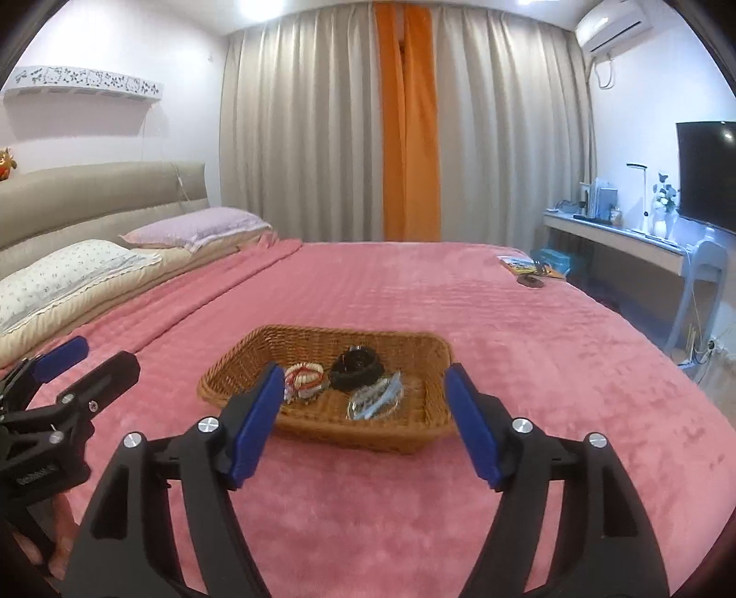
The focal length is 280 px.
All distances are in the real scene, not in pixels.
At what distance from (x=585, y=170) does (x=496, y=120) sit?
852 mm

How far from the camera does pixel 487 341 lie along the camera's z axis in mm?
467

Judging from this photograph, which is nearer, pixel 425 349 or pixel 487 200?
pixel 425 349

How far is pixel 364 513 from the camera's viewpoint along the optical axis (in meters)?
0.192

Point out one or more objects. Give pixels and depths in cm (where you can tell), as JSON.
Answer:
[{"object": "blue chair", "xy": [704, 276]}, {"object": "black hair tie", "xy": [357, 366]}, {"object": "padded headboard", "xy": [101, 189]}, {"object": "brown wicker basket", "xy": [414, 343], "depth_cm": 38.1}, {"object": "desk", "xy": [617, 239]}, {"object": "TV", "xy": [709, 170]}]

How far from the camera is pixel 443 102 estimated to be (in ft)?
5.507

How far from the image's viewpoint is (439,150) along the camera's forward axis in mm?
1805

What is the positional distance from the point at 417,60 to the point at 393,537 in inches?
95.70

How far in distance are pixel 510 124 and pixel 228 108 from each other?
7.481 ft

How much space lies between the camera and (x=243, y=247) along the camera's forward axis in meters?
1.217

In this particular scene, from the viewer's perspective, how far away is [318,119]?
1.790 meters

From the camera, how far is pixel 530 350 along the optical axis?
42.3cm

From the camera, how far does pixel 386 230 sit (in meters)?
2.035

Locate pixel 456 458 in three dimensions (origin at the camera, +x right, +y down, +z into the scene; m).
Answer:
(0.091, 0.162, 0.245)

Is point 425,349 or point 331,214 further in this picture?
point 331,214

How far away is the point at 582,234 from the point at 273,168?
7.238 feet

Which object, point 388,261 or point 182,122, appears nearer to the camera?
point 388,261

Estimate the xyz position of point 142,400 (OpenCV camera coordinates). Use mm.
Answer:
(-337, 153, 306)
